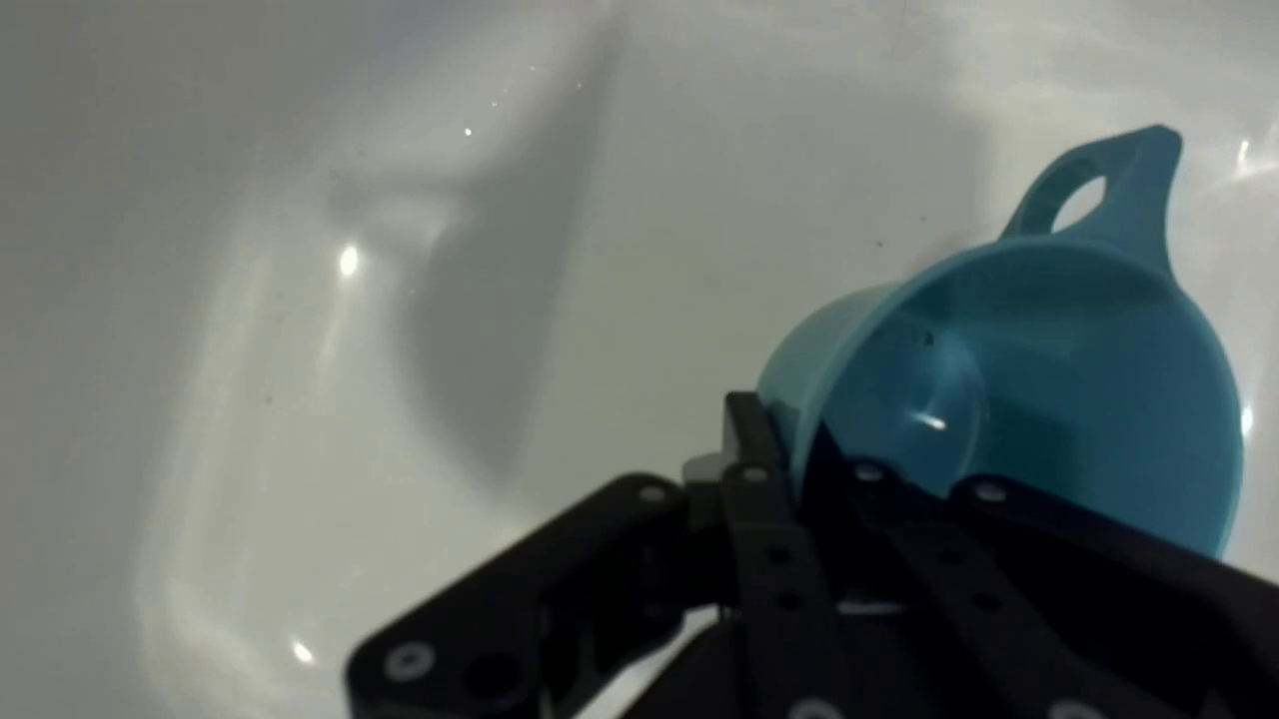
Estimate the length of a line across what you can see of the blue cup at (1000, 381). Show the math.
Physical size ~ 9.6 cm
Edges: (777, 431), (1215, 334)
Apparent size = sqrt((1215 - 777)**2 + (431 - 334)**2) = 449 px
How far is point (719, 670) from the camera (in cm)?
8.5
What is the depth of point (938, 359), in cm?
20.4
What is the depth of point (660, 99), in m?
0.255
